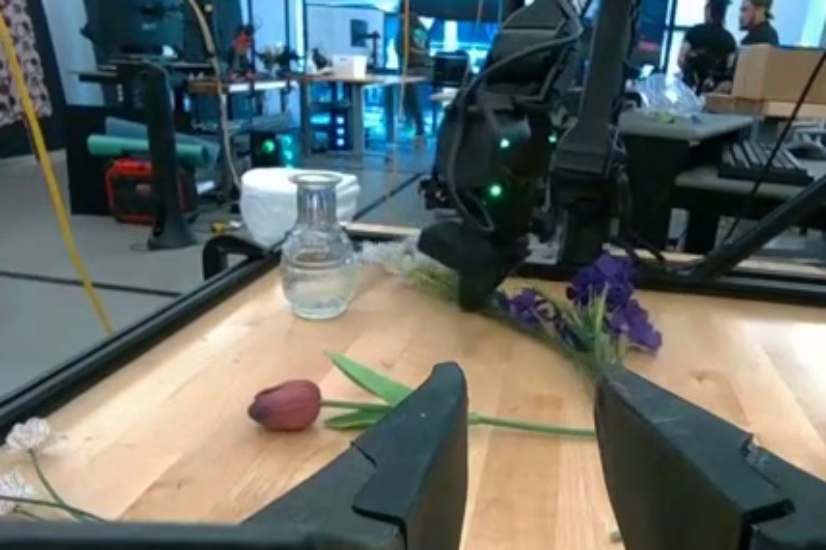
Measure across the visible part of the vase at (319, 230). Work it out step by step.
True size ≈ 13.8 cm
Edge pixels: (319, 174), (319, 319)
Size in the image = 319 − 174 = 145 px
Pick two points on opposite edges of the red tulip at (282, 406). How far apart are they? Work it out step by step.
True size ≈ 4.3 cm
Edge pixels: (251, 406), (319, 406)
Size in the image = 319 − 251 = 68 px
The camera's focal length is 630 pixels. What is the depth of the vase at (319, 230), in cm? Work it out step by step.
Depth = focal length × true size / size in the image = 630 × 13.8 / 145 = 60.0 cm
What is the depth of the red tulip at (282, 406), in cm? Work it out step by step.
Depth = focal length × true size / size in the image = 630 × 4.3 / 68 = 39.8 cm
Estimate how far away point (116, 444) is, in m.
0.394
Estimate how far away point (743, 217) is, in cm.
103.2
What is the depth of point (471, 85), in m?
0.521
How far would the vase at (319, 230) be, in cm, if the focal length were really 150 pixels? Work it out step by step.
Depth = focal length × true size / size in the image = 150 × 13.8 / 145 = 14.3 cm
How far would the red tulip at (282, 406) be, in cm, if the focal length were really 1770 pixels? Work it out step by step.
Depth = focal length × true size / size in the image = 1770 × 4.3 / 68 = 111.9 cm
